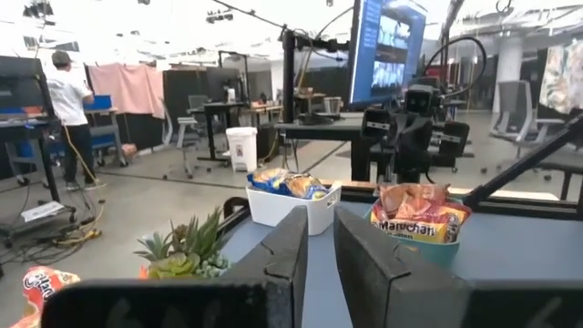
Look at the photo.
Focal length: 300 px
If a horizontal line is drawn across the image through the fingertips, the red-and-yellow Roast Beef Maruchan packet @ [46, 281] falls below it.
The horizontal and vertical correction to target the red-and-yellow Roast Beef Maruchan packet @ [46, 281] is 21 cm left and 11 cm down.
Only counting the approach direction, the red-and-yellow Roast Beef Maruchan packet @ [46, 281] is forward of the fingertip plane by 9 cm.
